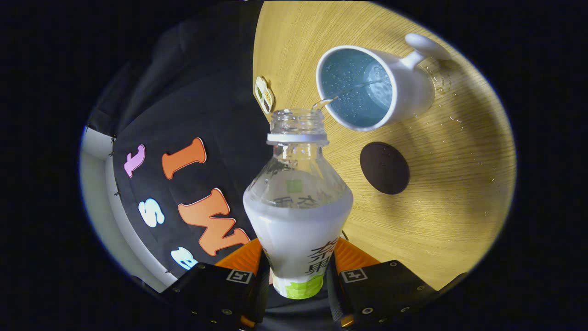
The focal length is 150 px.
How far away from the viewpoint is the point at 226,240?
24.33 inches

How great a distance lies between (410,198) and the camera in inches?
8.81

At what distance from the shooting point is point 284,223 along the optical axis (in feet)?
0.232

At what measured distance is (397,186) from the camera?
0.763 ft

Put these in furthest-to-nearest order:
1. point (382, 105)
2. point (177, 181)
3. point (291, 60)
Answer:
point (177, 181) > point (291, 60) > point (382, 105)

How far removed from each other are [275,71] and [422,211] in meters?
0.579

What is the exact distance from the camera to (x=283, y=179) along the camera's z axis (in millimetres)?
81

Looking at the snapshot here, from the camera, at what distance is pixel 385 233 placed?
0.339m

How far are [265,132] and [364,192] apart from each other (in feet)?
1.913

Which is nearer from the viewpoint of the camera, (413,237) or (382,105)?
(382,105)

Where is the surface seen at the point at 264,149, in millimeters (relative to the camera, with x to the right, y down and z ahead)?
(-165, -126, 721)

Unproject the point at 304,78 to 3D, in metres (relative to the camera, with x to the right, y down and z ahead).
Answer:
(0.016, -0.260, 0.301)

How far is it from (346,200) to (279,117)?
68 millimetres

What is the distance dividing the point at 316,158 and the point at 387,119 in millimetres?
61

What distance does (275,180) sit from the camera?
82mm

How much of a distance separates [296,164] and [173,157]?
878 mm

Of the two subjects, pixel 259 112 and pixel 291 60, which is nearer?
pixel 291 60

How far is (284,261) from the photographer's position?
0.292 ft

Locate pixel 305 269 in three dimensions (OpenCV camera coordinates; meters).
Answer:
(0.006, 0.085, 0.092)

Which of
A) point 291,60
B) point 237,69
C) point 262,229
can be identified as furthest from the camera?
point 237,69

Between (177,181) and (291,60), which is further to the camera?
(177,181)

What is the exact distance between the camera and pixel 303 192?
7.8cm

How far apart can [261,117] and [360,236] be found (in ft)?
2.584
